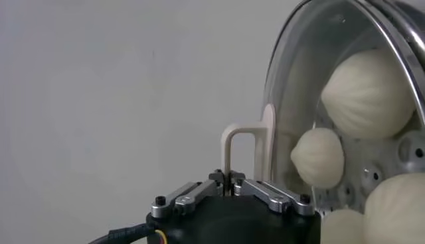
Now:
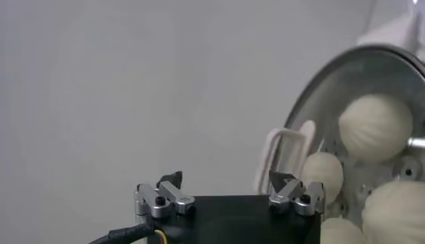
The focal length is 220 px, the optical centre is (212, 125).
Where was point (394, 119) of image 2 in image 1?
[388, 86]
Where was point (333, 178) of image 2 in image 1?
[331, 162]
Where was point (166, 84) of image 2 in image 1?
[140, 82]
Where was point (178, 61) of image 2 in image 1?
[146, 53]
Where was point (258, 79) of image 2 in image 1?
[237, 50]
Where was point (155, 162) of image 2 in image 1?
[153, 165]
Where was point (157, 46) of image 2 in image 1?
[118, 43]
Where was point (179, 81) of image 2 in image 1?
[153, 76]
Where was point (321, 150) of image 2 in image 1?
[317, 126]
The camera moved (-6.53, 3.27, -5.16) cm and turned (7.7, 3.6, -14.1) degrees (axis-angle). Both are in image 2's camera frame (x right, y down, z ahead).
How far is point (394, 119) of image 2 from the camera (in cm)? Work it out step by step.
Match in image 1: (388, 86)
Lens distortion: small
Corrected for the turn = (388, 86) rotated by (-7.7, -3.6, 14.1) degrees = (367, 157)
Shift in y = 157 - 119 = 38 px
Pixels from centre = 157 - 125 = 32 px
Depth = (focal length * move down - pixels from centre * move ahead) / shift = (220 * 3.27 - 32 * (-5.16)) / 38 = (719.4 - (-165.12)) / 38 = 884.52 / 38 = 23.3 cm
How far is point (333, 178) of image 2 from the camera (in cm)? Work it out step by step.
Match in image 1: (331, 162)
Lens distortion: small
Corrected for the turn = (331, 162) rotated by (-7.7, -3.6, 14.1) degrees = (302, 218)
Shift in y = 218 - 178 = 40 px
Pixels from centre = 218 - 125 = 93 px
Depth = (focal length * move down - pixels from centre * move ahead) / shift = (220 * 3.27 - 93 * (-5.16)) / 40 = (719.4 - (-479.88)) / 40 = 1199.28 / 40 = 30.0 cm
